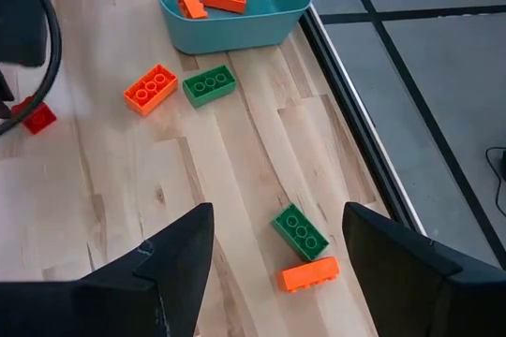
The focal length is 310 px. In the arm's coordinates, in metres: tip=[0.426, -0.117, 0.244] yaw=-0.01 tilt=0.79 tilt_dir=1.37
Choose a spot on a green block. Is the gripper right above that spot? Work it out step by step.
Green block: pixel (292, 225)
Spot straight below the gripper: (225, 272)
Error right in the image ~ 0.074 m
Error up in the image ~ 0.053 m
Image right, in the arm's axes = (cos(yaw), sin(yaw)) = (cos(-0.01), sin(-0.01)) = (1.000, -0.010)
Image up, in the arm's axes = (-sin(yaw), cos(yaw)) = (0.010, 1.000)
Move = error right * image right + error up * image up = 0.074 * (1.000, -0.010) + 0.053 * (0.010, 1.000) = (0.075, 0.052) m
New position = tip + move = (0.426, -0.117) + (0.075, 0.052) = (0.501, -0.065) m
Length of the move = sqrt(0.075**2 + 0.052**2) = 0.091 m
Lined up (within 0.02 m)? 0.091 >= 0.02, so no
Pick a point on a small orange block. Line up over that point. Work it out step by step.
Small orange block: pixel (147, 93)
Spot straight below the gripper: (225, 272)
Error right in the image ~ -0.107 m
Error up in the image ~ 0.205 m
Image right, in the arm's axes = (cos(yaw), sin(yaw)) = (cos(-0.01), sin(-0.01)) = (1.000, -0.010)
Image up, in the arm's axes = (-sin(yaw), cos(yaw)) = (0.010, 1.000)
Move = error right * image right + error up * image up = -0.107 * (1.000, -0.010) + 0.205 * (0.010, 1.000) = (-0.105, 0.206) m
New position = tip + move = (0.426, -0.117) + (-0.105, 0.206) = (0.321, 0.089) m
Length of the move = sqrt((-0.105)**2 + 0.206**2) = 0.231 m
Already lined up (within 0.02 m)? 0.231 >= 0.02, so no
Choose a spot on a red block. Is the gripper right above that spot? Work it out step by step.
Red block: pixel (43, 117)
Spot straight below the gripper: (225, 272)
Error right in the image ~ -0.220 m
Error up in the image ~ 0.165 m
Image right, in the arm's axes = (cos(yaw), sin(yaw)) = (cos(-0.01), sin(-0.01)) = (1.000, -0.010)
Image up, in the arm's axes = (-sin(yaw), cos(yaw)) = (0.010, 1.000)
Move = error right * image right + error up * image up = -0.220 * (1.000, -0.010) + 0.165 * (0.010, 1.000) = (-0.218, 0.167) m
New position = tip + move = (0.426, -0.117) + (-0.218, 0.167) = (0.208, 0.050) m
Length of the move = sqrt((-0.218)**2 + 0.167**2) = 0.275 m
Lined up (within 0.02 m)? 0.275 >= 0.02, so no
